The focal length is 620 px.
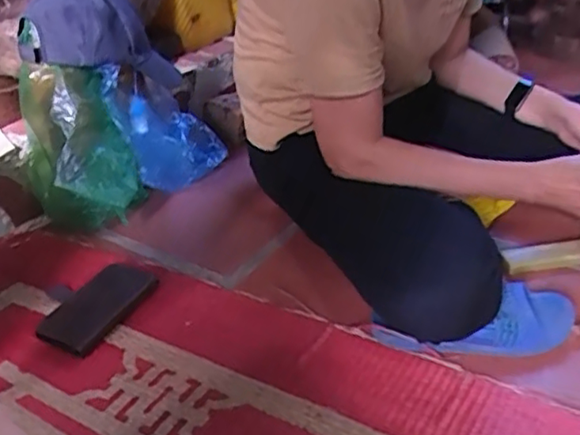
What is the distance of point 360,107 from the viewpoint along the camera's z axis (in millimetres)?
693

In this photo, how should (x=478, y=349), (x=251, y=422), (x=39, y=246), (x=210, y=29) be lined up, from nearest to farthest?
(x=251, y=422) → (x=478, y=349) → (x=39, y=246) → (x=210, y=29)

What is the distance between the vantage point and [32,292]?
31.29 inches

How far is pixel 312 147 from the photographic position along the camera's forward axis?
79.1 centimetres

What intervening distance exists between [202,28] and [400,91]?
0.503 metres

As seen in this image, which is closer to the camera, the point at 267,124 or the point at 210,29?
the point at 267,124

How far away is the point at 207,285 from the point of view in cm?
80.0

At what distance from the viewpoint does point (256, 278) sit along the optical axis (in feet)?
2.658

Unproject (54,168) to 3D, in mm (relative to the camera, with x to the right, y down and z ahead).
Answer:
(-322, -68, 827)

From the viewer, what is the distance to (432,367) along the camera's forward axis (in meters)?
0.677

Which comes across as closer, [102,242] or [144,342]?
[144,342]

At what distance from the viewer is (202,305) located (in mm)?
779

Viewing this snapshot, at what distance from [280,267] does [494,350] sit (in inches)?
11.11

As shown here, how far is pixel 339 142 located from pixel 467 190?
0.623 ft

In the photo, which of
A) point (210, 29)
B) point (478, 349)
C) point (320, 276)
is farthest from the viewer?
point (210, 29)

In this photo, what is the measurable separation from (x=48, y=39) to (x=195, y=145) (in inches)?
12.10

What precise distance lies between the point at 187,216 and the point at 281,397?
410 millimetres

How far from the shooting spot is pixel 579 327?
700 mm

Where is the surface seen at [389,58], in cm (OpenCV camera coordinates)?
(11.3, -18.1, 70.9)

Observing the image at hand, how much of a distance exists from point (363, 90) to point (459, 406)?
346 mm

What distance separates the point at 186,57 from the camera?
1.181m

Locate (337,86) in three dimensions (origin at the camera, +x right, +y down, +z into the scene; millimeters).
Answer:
(53, -148, 700)

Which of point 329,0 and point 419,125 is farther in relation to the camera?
point 419,125
